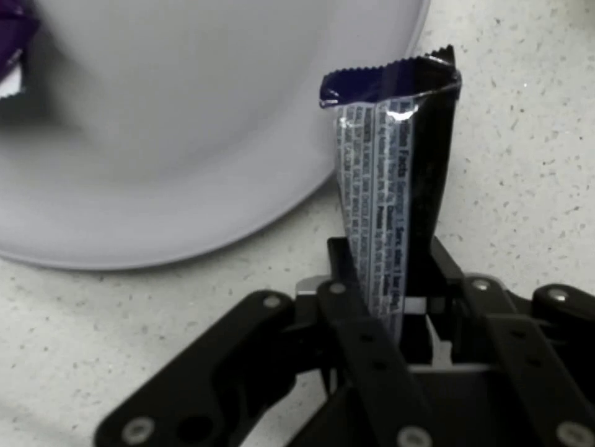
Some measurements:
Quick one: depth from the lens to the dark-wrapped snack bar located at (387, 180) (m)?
0.15

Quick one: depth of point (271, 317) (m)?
0.11

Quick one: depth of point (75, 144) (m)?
0.19

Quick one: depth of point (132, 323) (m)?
0.21

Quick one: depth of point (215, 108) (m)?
0.19

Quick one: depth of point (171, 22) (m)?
0.18

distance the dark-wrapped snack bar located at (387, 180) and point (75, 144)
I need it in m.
0.13

